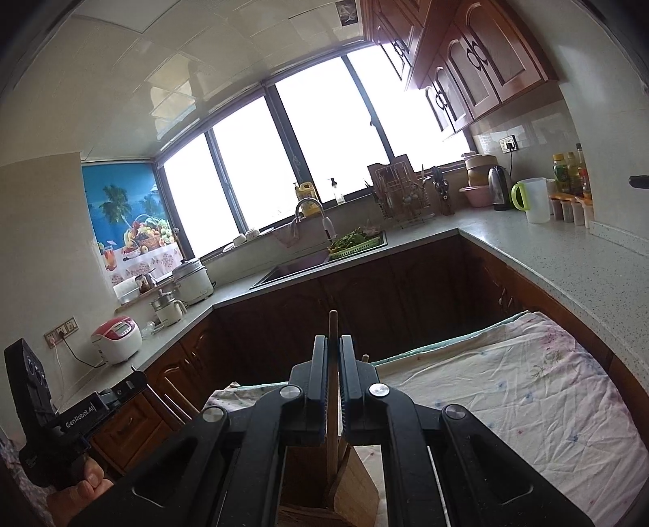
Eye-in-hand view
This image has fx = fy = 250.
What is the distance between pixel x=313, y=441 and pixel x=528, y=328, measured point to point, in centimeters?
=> roughly 47 cm
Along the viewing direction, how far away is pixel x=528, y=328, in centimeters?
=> roughly 35 cm
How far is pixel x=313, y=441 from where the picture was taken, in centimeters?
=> roughly 6 cm
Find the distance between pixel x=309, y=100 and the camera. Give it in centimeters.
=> roughly 159 cm
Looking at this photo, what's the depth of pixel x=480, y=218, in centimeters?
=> roughly 101 cm
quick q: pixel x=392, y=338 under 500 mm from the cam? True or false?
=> false
